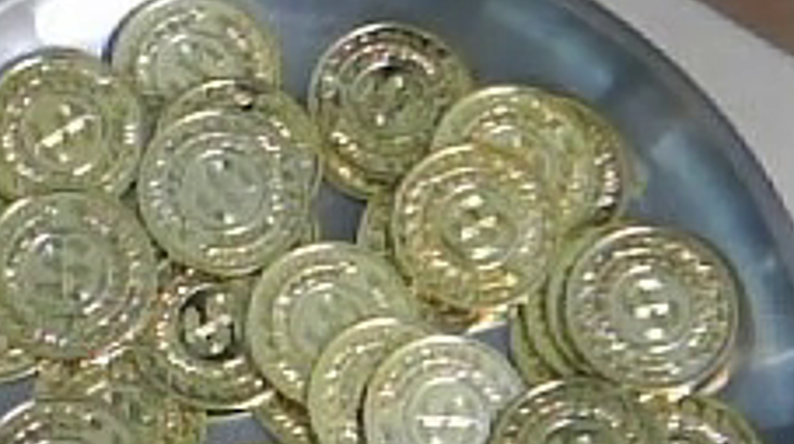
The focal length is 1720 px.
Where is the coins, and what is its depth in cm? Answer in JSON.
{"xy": [271, 347], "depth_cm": 33.3}
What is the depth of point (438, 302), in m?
0.338
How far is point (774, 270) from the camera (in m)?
0.344
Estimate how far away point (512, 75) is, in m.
0.354
